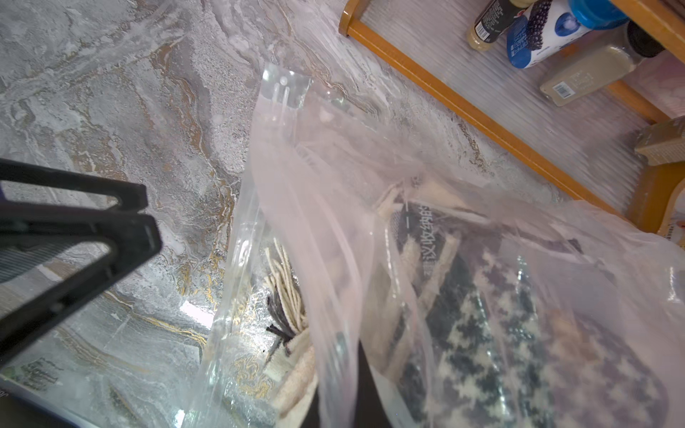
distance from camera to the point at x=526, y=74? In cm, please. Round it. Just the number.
35
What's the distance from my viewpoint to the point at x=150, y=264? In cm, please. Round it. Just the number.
26
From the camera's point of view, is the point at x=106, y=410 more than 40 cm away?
No.
